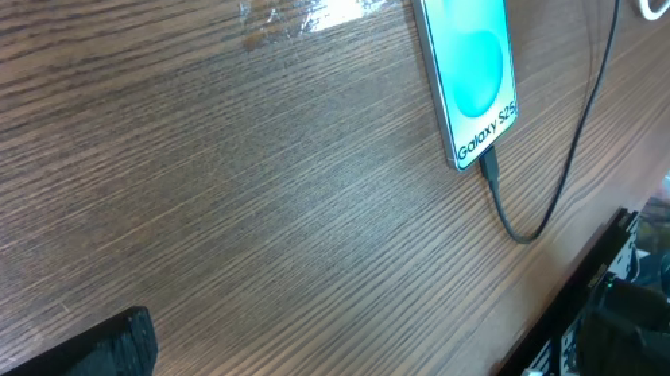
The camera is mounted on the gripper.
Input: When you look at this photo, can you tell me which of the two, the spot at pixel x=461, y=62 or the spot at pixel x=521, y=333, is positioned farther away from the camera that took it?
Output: spot at pixel x=521, y=333
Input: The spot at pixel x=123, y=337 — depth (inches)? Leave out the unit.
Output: 3.4
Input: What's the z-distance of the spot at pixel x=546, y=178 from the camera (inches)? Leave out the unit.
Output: 14.4
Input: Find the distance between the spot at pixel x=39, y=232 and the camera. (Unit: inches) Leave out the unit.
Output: 5.4
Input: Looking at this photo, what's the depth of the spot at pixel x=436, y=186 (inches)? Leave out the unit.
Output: 10.3
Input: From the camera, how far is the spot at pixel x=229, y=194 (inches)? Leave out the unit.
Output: 6.9
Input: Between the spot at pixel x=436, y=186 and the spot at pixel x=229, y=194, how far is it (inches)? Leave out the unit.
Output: 5.3
